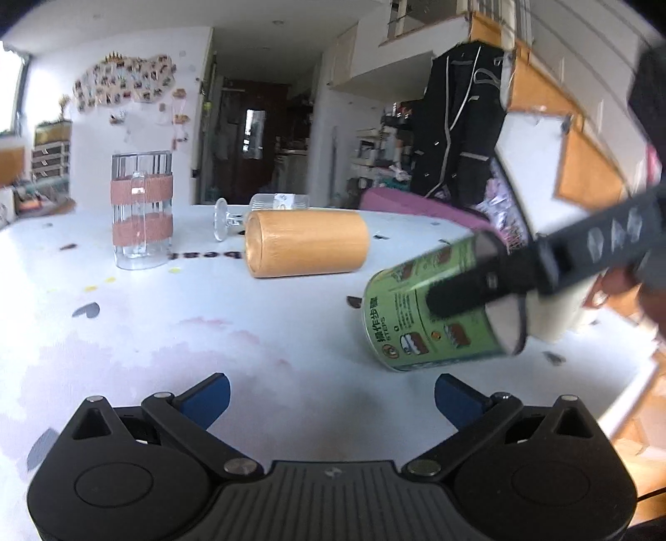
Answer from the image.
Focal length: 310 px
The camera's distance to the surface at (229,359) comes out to 0.19 m.
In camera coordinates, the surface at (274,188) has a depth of 3.87 m.
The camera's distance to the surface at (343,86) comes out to 1.92 m.
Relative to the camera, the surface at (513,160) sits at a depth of 0.76 m.
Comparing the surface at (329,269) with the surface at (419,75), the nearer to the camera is the surface at (329,269).
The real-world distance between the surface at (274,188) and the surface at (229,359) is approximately 4.05 m.
